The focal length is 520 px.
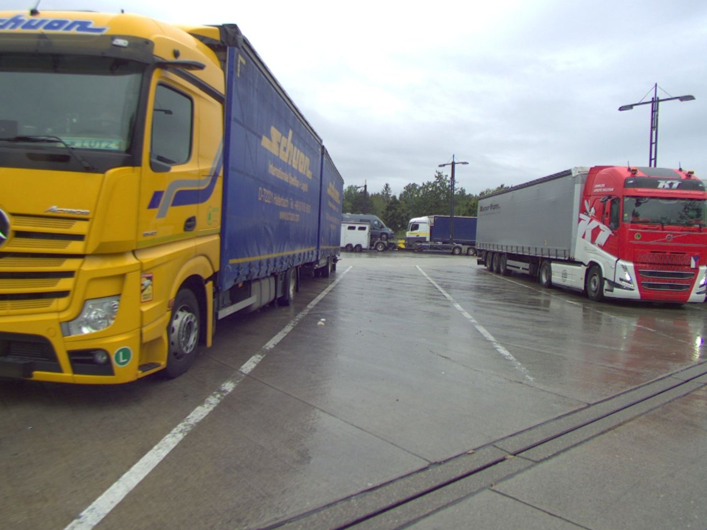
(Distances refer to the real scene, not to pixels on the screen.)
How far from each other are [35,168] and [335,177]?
14594 mm

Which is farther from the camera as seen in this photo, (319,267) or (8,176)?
(319,267)

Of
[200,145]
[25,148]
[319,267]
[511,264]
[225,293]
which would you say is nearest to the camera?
[25,148]

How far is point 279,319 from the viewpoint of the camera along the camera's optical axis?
9.26m

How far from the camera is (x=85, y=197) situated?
13.6 feet

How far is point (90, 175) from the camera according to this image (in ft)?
13.6

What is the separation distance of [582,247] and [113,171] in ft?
50.7

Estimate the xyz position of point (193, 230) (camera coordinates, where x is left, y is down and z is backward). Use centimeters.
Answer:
(168, -35, -532)

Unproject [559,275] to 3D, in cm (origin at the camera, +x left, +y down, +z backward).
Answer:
(-706, 37, -1832)

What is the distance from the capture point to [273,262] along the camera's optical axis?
352 inches

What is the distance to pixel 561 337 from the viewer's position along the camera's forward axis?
9.08 metres

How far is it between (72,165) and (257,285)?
4538mm

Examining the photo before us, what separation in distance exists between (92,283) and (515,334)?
6.99 metres

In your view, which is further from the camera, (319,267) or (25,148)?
(319,267)

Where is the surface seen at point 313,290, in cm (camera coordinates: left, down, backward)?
(113, 67, -1439)

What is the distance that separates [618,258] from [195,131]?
502 inches

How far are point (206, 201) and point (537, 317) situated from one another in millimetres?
8039

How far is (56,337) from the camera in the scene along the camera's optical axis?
421 cm

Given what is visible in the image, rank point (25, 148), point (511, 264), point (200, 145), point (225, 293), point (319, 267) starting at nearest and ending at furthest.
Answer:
point (25, 148) → point (200, 145) → point (225, 293) → point (319, 267) → point (511, 264)

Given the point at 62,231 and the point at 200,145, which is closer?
the point at 62,231

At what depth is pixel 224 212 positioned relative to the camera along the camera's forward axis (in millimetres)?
6400

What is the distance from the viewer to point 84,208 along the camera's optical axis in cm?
416

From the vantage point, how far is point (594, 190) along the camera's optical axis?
1614 cm
